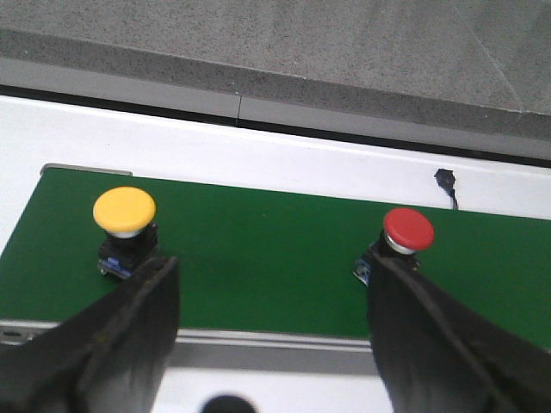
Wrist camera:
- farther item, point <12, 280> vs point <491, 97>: Point <491, 97>.
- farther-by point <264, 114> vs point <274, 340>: 25.3 cm.
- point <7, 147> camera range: 48.1 cm.
